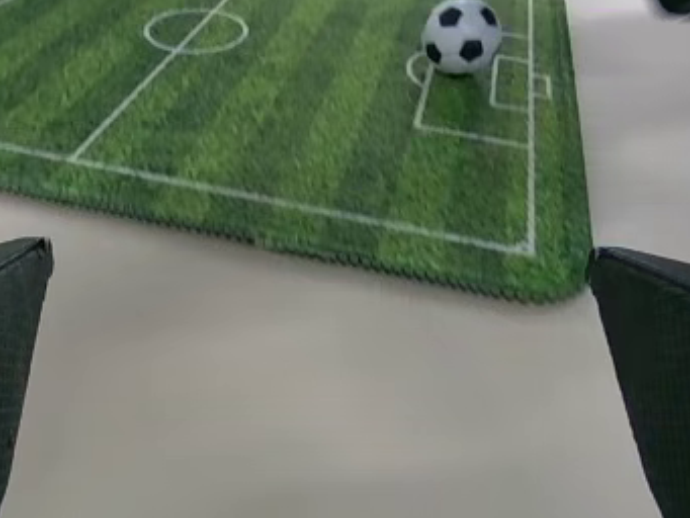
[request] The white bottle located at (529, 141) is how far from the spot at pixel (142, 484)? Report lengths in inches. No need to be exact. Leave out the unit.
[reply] no white bottle visible
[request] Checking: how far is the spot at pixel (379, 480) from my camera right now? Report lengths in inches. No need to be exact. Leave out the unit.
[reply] 5
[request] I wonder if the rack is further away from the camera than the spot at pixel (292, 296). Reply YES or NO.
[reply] not in frame
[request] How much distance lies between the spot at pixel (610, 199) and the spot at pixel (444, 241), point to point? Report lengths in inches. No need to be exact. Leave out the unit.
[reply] 2
